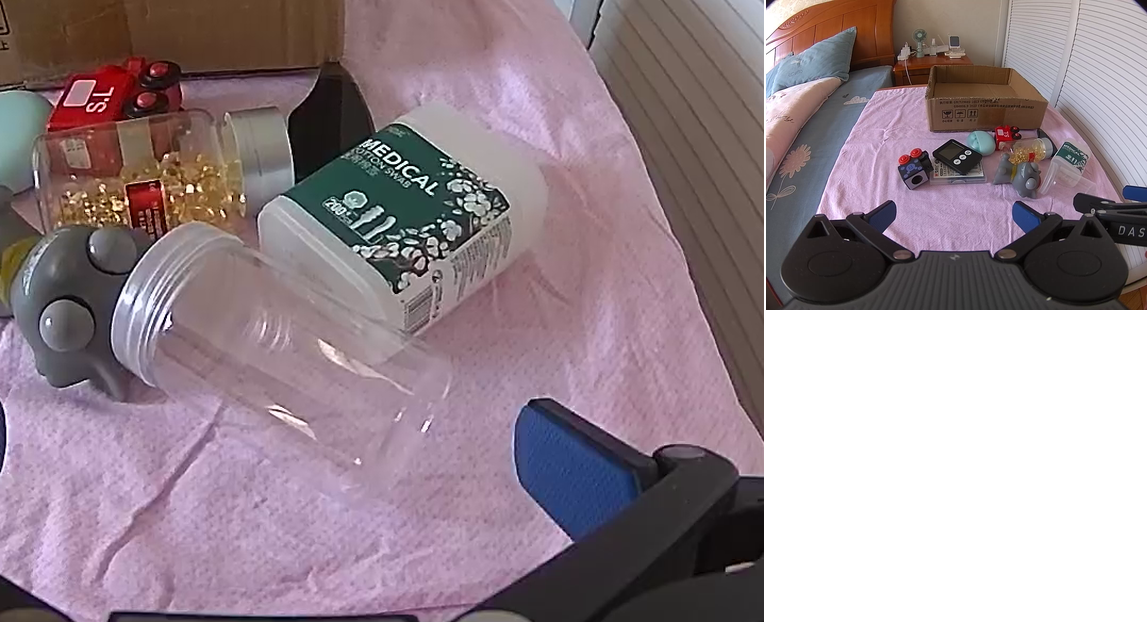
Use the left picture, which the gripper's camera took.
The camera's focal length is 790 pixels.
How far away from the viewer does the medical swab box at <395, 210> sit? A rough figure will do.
It's about 25 centimetres away.
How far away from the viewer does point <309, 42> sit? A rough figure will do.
It's about 34 centimetres away.
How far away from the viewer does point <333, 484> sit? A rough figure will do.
It's about 24 centimetres away.
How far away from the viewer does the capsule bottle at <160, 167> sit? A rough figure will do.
It's about 26 centimetres away.
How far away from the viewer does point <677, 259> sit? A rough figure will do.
It's about 31 centimetres away.
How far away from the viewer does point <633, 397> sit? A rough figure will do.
It's about 26 centimetres away.
